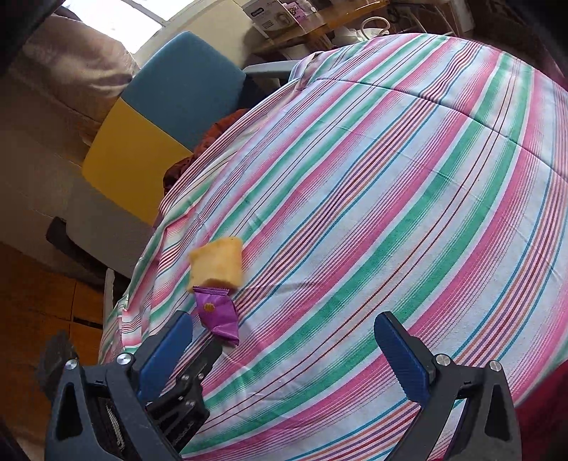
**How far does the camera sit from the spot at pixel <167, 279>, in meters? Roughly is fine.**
0.34 m

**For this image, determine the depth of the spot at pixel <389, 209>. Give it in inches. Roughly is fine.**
7 in

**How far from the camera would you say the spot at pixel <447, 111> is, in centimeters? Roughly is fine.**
15 cm

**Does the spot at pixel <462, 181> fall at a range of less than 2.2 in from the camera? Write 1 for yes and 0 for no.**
0

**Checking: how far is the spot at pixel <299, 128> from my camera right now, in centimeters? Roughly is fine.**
28 cm

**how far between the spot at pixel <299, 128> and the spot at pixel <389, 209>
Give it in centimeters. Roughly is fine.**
19 cm

